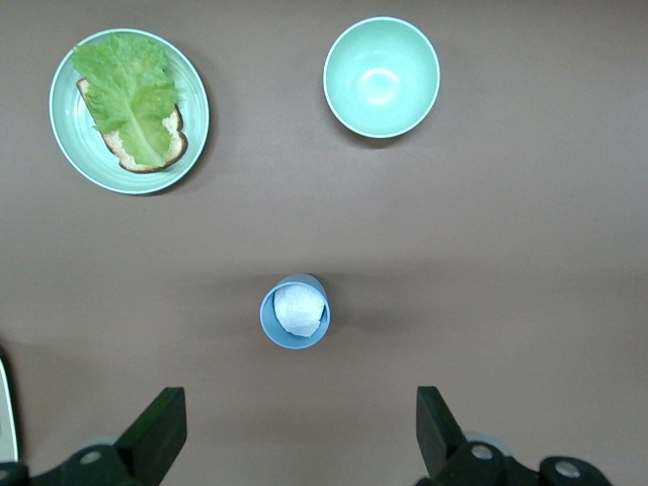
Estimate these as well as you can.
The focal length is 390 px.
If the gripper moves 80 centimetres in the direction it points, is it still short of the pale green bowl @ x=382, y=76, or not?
No.
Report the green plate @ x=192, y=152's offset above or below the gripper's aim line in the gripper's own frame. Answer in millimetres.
For the arm to point straight at the green plate @ x=192, y=152, its up/down shift in the gripper's frame is 154 millimetres up.
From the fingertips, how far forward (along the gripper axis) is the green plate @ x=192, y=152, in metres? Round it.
I'd say 0.36 metres.
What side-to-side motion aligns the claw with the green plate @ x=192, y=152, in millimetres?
It comes to 164 millimetres to the left.
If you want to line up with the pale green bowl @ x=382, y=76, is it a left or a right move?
Right, I think.
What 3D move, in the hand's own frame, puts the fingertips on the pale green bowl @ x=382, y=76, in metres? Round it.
You'd move 0.08 metres to the right, 0.25 metres up and 0.35 metres forward.
